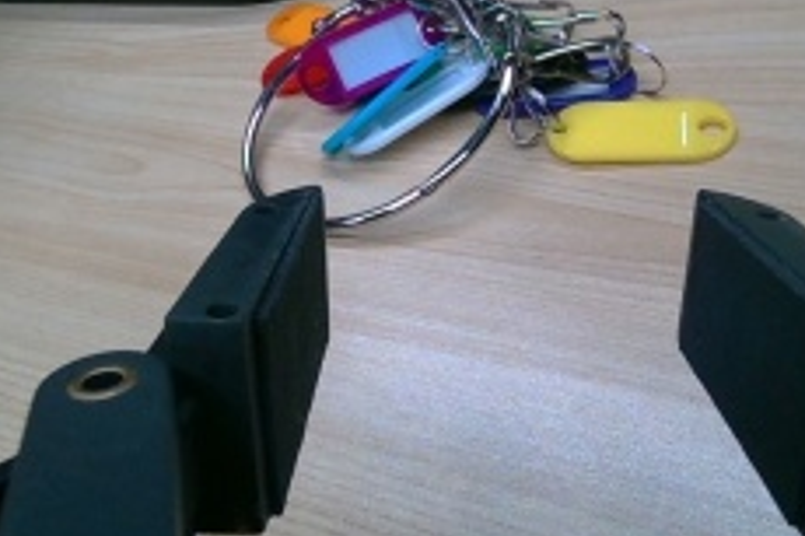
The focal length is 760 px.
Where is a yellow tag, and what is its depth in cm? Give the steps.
Location: (649, 127)
Opposite edges: (551, 131), (736, 131)
Size in pixels = 736 - 551 = 185 px
Actual size ~ 4.7 cm
Depth = focal length * actual size / size in pixels = 760 * 4.7 / 185 = 19.3 cm
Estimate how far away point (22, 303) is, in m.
0.213
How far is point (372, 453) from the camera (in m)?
0.156
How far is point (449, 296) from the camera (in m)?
0.180
